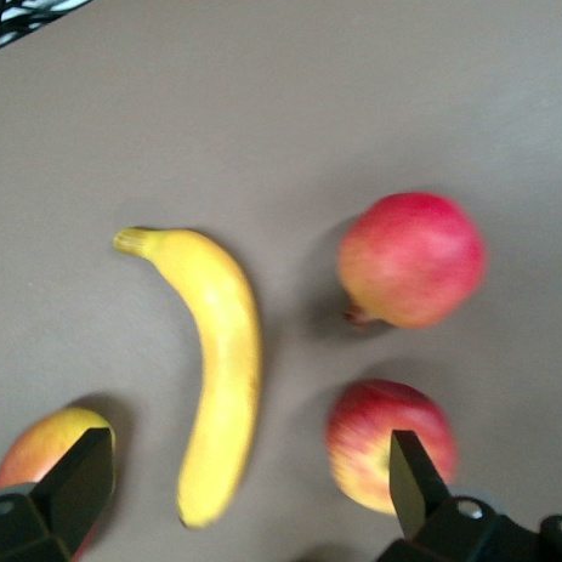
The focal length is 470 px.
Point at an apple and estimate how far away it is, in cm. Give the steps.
Position in the image: (375, 407)
Edges: (332, 471), (440, 409)
Span in pixels = sqrt((440 - 332)**2 + (471 - 409)**2) = 125 px
True span ~ 6.8 cm
Depth = focal length * true span / span in pixels = 470 * 6.8 / 125 = 25.6 cm
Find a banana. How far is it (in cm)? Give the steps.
Position in the image: (192, 261)
Edges: (173, 229), (236, 489)
Span in pixels = sqrt((236 - 173)**2 + (489 - 229)**2) = 268 px
True span ~ 16.3 cm
Depth = focal length * true span / span in pixels = 470 * 16.3 / 268 = 28.6 cm
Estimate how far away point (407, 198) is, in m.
0.249
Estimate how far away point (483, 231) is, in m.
0.303
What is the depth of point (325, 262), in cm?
30.7
